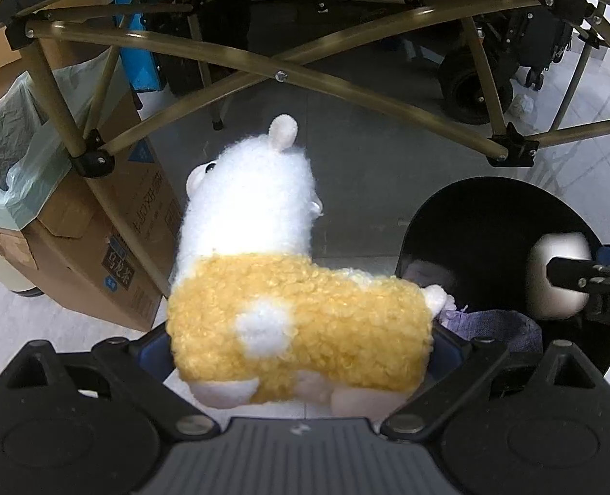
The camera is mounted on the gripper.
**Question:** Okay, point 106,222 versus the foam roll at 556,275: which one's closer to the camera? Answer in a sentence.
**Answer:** Depth-wise, of point 106,222 and the foam roll at 556,275, the nearer is the foam roll at 556,275.

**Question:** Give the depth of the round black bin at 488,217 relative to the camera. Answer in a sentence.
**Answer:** The camera's distance to the round black bin at 488,217 comes out to 34.9 centimeters.

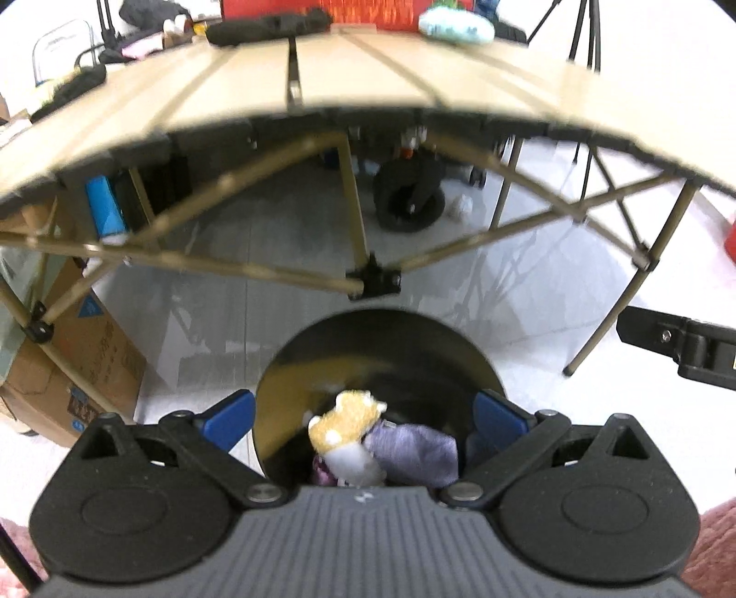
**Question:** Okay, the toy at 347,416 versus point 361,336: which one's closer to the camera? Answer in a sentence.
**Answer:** Depth-wise, of the toy at 347,416 and point 361,336, the nearer is point 361,336.

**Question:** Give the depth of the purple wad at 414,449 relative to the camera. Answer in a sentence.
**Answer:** The camera's distance to the purple wad at 414,449 comes out to 39.4 centimeters.

